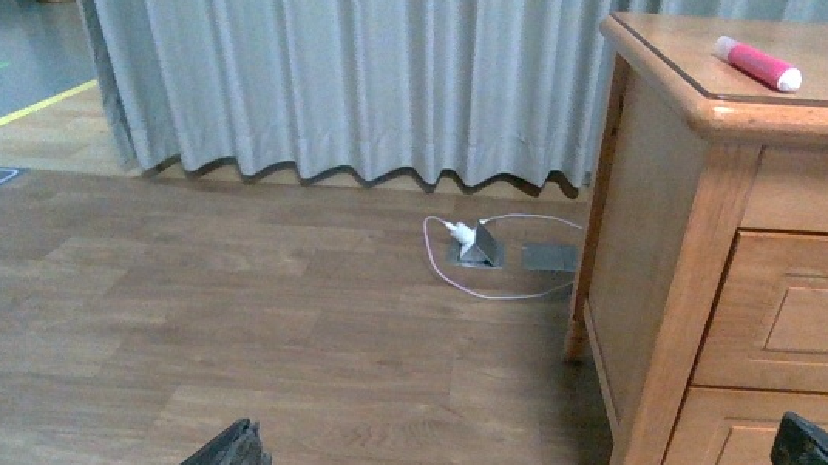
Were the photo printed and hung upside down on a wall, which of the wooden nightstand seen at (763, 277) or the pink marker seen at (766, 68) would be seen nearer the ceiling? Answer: The wooden nightstand
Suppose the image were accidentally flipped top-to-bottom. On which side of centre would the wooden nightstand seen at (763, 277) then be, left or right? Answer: Right
